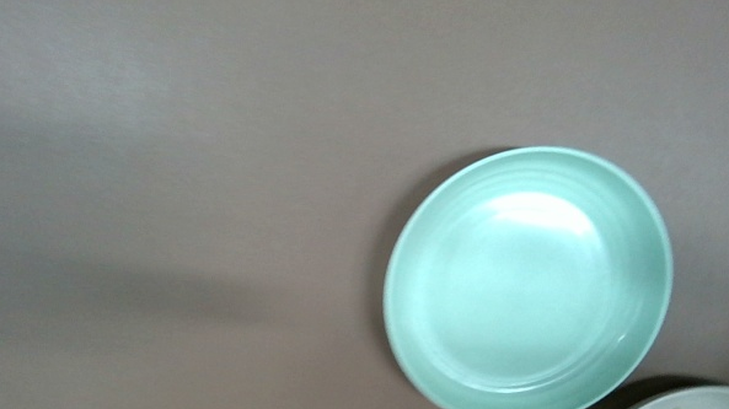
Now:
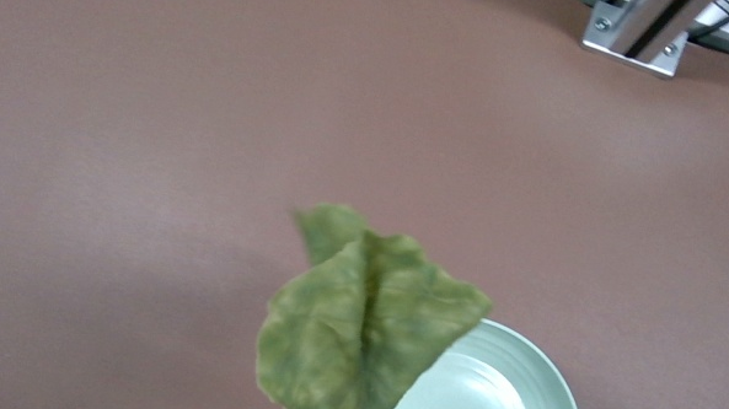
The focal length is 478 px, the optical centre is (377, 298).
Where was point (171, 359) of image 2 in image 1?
[199, 258]
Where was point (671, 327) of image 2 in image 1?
out of view
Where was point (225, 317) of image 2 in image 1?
[248, 198]
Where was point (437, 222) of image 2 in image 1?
[484, 30]
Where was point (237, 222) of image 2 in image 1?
[232, 74]
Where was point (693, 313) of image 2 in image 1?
out of view
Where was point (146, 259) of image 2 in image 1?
[132, 144]
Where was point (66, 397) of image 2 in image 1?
[97, 319]
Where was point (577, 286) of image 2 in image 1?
[659, 88]
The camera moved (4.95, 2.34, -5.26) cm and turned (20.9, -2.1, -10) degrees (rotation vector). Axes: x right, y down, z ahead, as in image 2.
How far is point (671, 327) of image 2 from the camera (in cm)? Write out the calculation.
In image 1: out of view, so can't triangulate
Depth ≈ 38.0 cm
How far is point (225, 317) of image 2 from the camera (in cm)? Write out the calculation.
In image 1: (248, 198)
Lens distortion: small
With the camera's turn undone = (248, 198) rotated by (-20.9, 2.1, 10) degrees = (272, 355)
Disparity in x = 272 − 225 = 47 px
Pixels from centre = 272 − 377 = -105 px
Depth = (focal length × move right − pixels from centre × move ahead) / disparity = (478 × 4.95 − (-105) × (-5.26)) / 47 = (2366.1 − 552.3) / 47 = 1813.8 / 47 = 38.6 cm
